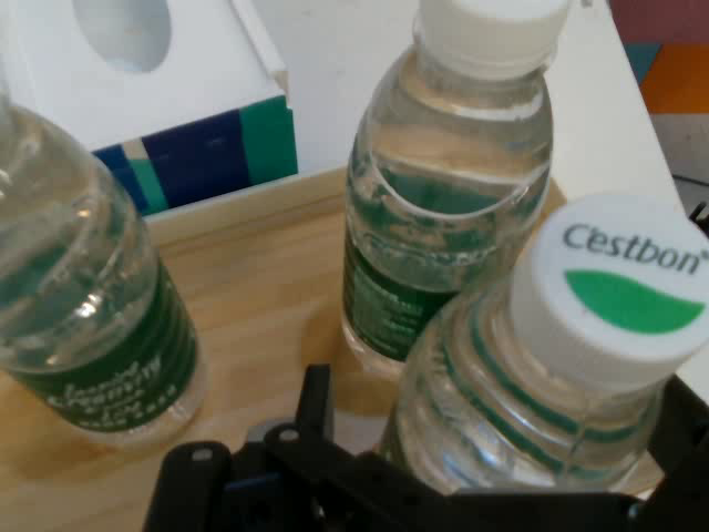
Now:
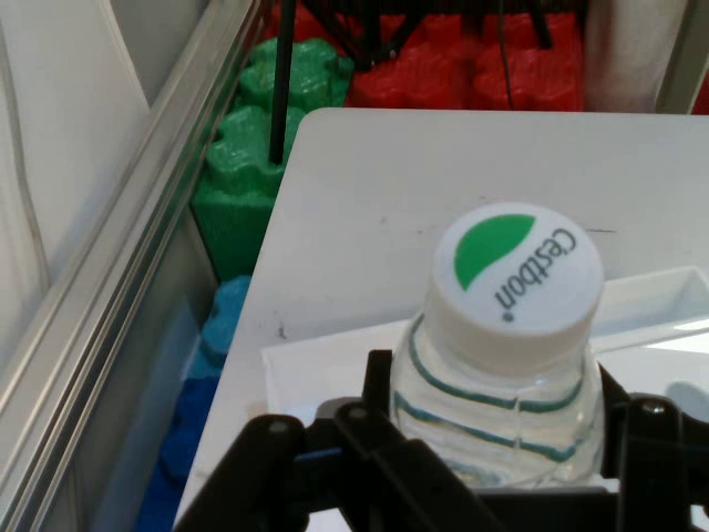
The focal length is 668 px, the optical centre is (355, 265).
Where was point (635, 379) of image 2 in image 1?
out of view
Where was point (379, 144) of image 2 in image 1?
out of view
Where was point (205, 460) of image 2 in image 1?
out of view
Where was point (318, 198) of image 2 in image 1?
out of view
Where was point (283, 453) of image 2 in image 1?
on the gripper
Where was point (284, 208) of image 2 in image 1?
out of view
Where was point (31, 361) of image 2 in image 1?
out of view
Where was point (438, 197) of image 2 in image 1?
out of view
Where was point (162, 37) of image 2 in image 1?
out of view
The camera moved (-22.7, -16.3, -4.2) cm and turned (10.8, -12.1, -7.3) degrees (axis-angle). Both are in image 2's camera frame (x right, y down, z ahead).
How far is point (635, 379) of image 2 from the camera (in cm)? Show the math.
Match in image 1: out of view, so can't triangulate
Depth ≈ 40.6 cm
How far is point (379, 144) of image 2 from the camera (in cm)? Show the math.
Match in image 1: out of view, so can't triangulate
Depth ≈ 68.4 cm
